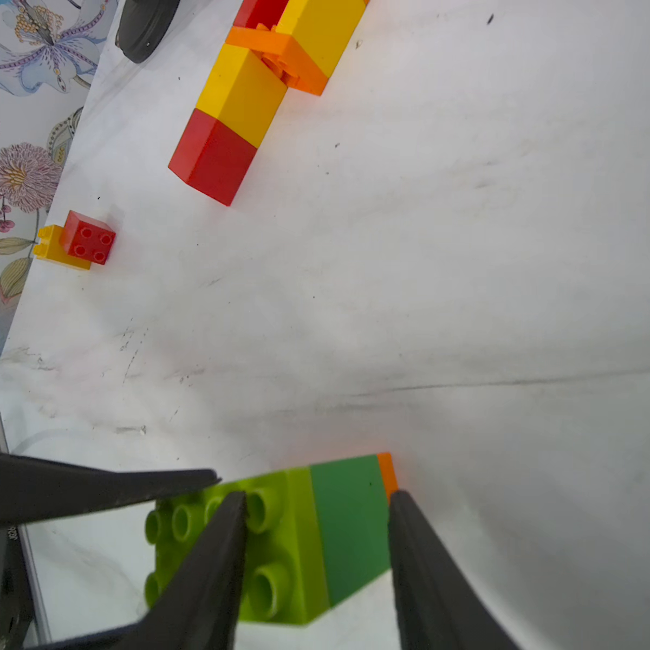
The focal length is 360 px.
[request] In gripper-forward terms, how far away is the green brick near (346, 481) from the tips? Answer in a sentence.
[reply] Looking down the gripper's axis, the fingertips are behind the green brick near (346, 481) by 0.4 in.
